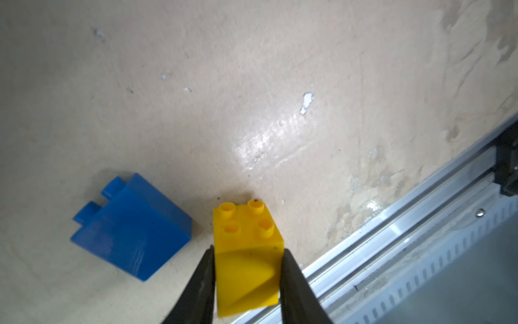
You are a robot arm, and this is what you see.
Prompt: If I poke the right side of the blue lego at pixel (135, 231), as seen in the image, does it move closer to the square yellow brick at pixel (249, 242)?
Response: no

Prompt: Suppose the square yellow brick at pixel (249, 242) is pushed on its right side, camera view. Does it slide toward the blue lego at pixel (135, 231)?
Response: yes

